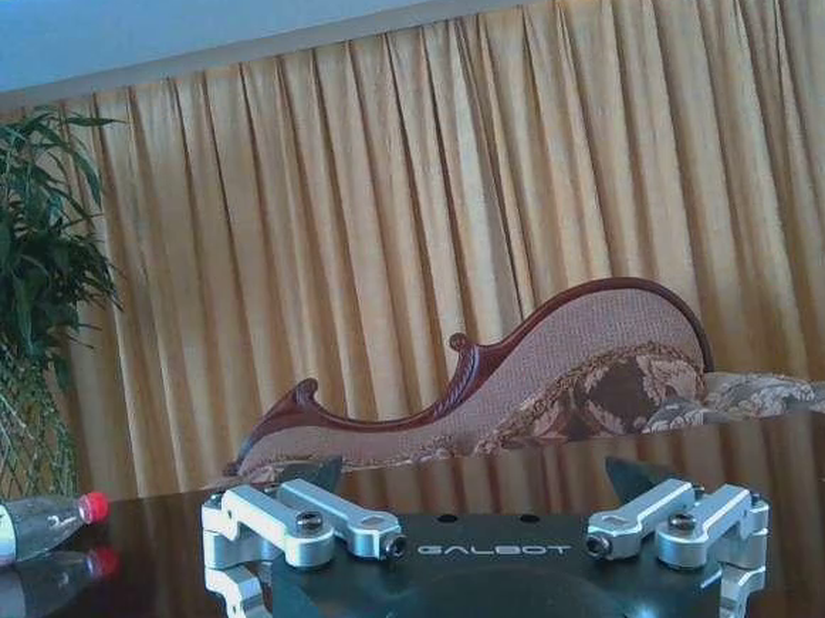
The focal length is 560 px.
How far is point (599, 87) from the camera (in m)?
2.407
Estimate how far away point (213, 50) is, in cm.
232.2
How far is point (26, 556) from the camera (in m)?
0.558
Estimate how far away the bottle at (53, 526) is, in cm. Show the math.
True size ≈ 5.5 cm
Edge pixels: (49, 497), (56, 549)
Size in the image = √((56 - 49)² + (549 - 497)²) = 52 px
Depth = focal length × true size / size in the image = 560 × 5.5 / 52 = 59.2 cm
